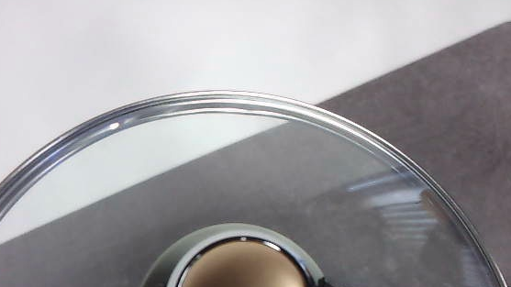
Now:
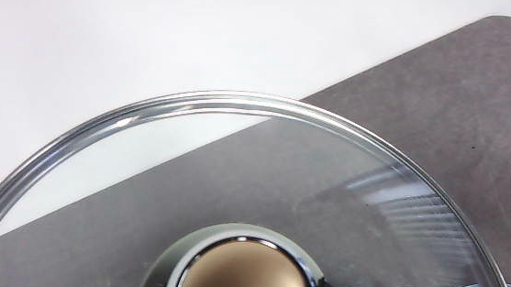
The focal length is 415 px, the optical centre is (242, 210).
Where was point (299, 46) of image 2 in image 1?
[315, 51]
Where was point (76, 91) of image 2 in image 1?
[97, 94]
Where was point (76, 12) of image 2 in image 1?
[99, 18]
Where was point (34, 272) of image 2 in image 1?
[54, 270]
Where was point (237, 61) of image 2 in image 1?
[253, 66]
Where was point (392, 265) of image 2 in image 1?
[407, 269]
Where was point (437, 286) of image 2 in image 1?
out of view
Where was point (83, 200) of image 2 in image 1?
[101, 201]
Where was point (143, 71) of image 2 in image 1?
[162, 75]
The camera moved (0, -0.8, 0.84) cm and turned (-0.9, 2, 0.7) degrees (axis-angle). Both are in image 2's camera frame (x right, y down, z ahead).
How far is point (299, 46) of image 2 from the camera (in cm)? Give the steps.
In image 1: (315, 51)
Lens distortion: small
Without the rotation = (315, 51) rotated by (0.9, -2, -0.7) degrees = (299, 44)
Parallax in y = 44 - 46 = -2 px, too small to triangulate
Depth ~ 77.6 cm
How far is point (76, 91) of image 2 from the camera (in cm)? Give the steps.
In image 1: (97, 94)
Lens distortion: small
Without the rotation = (97, 94) rotated by (0.9, -2, -0.7) degrees = (78, 87)
Parallax in y = 87 - 91 = -4 px, too small to triangulate
Depth ~ 64.7 cm
